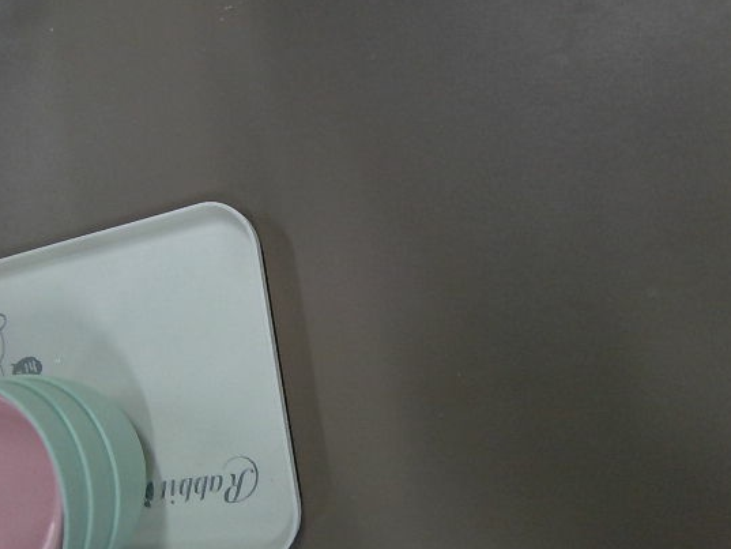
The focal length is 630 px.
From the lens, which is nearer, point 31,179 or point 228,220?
point 228,220

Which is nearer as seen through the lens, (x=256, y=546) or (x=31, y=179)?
(x=256, y=546)

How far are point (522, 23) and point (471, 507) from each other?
0.262 meters

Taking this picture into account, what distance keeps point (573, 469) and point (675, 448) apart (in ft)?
0.163

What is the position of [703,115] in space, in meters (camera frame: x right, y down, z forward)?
(0.166, -0.078, 0.310)

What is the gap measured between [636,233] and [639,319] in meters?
0.043

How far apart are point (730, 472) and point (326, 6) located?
0.332m

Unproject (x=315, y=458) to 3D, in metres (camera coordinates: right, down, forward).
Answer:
(-0.030, 0.109, 0.372)

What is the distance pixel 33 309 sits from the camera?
0.446m

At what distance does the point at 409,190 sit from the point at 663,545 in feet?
0.733

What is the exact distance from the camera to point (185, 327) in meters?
0.403

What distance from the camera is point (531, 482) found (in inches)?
13.03

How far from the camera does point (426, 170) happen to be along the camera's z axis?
35.5 cm

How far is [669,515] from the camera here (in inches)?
12.16

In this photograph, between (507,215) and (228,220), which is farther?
(228,220)

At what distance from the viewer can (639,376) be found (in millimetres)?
316

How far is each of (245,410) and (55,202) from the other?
8.14 inches

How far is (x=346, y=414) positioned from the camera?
0.366m

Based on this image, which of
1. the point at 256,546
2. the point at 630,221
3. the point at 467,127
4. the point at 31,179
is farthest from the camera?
the point at 31,179

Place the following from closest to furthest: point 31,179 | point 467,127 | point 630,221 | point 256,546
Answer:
point 630,221, point 467,127, point 256,546, point 31,179

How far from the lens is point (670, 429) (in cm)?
31.0

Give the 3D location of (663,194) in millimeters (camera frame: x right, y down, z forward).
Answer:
(148, -40, 315)

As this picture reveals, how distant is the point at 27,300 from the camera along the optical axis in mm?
448
